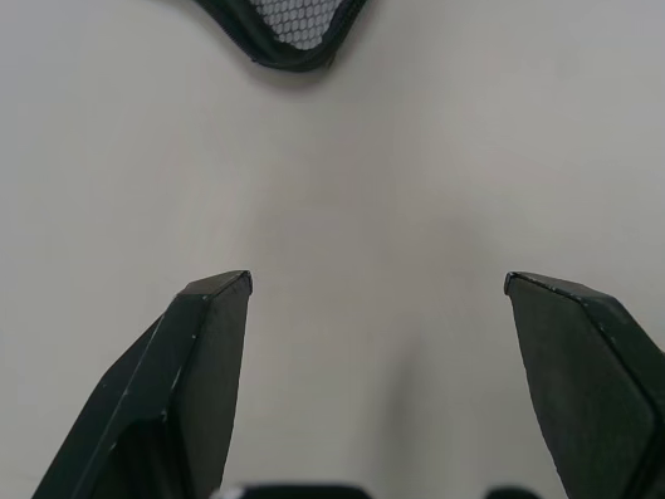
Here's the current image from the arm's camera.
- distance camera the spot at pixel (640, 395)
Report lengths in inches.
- ~2.4 inches
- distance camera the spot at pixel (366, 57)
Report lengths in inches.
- ~6.9 inches
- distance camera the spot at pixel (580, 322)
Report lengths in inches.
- ~2.9 inches
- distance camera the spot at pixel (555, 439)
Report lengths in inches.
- ~3.2 inches
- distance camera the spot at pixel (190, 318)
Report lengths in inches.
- ~2.8 inches
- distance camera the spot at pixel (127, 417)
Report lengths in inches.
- ~2.4 inches
